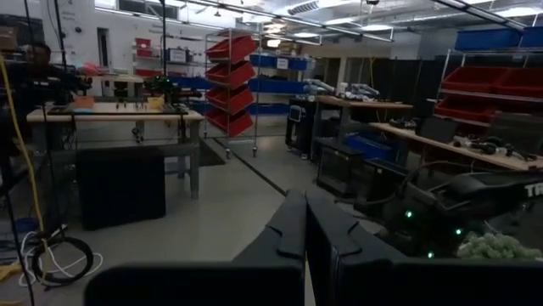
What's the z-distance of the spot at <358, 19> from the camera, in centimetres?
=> 491.4 cm
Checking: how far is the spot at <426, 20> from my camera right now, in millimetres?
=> 4382 mm
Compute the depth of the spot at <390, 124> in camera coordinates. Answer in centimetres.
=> 332.5 cm
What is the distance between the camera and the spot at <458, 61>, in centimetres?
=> 352.9 cm
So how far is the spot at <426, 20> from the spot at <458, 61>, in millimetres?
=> 1278 mm
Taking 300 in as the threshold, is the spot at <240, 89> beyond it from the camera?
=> no
